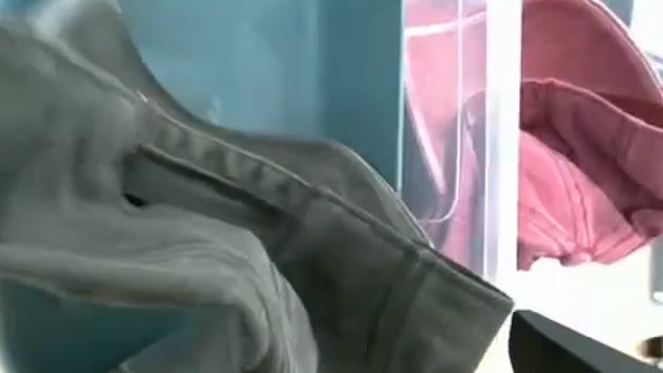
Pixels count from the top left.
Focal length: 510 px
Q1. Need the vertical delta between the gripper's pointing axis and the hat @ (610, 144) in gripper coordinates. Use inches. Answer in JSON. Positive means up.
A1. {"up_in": 0.4}

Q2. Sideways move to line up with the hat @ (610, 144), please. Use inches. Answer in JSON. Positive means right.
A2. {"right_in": 5.9}

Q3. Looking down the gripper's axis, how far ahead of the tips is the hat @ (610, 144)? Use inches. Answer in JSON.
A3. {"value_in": 8.4}

